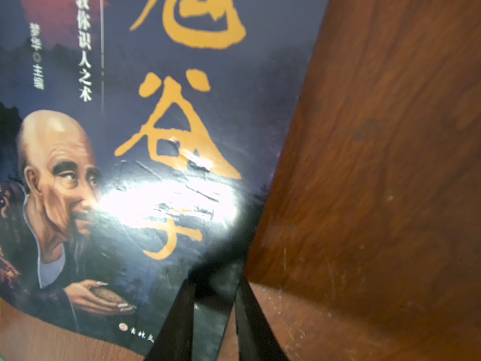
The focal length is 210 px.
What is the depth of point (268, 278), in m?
0.096
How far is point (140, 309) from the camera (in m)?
0.114
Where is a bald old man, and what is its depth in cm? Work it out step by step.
Position in the image: (39, 214)
Edges: (21, 126), (72, 330)
Size in the image = sqrt((72 - 21)^2 + (330 - 126)^2) = 210 px
True size: about 11.9 cm
Distance from the camera = focal length * true size / size in the image = 210 * 11.9 / 210 = 11.9 cm
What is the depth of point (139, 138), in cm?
8.5
